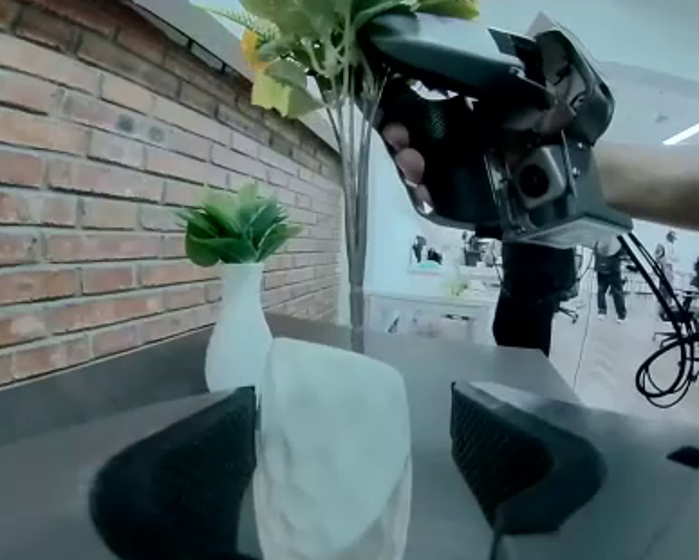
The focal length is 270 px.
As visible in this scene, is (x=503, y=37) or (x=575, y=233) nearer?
(x=503, y=37)

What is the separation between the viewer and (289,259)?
1017 mm

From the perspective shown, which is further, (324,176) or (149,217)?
(324,176)

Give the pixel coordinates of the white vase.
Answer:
(327, 504)

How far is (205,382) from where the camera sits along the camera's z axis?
1.354ft

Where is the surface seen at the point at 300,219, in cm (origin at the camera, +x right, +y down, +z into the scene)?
(-19.5, -24.0, 105.7)

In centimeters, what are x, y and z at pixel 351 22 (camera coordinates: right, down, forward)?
(0.0, -11.3, 9.1)

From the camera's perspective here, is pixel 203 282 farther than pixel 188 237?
Yes

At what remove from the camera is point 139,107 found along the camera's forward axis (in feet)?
1.331

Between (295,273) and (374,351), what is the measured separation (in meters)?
0.567

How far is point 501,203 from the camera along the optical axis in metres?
0.148

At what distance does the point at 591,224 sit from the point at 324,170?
3.988 feet

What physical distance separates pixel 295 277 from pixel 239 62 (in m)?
0.751

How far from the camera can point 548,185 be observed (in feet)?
0.387

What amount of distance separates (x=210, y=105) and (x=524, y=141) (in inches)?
28.48

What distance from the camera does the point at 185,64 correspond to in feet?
1.527

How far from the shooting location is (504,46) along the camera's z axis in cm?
9.3

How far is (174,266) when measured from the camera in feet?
1.832
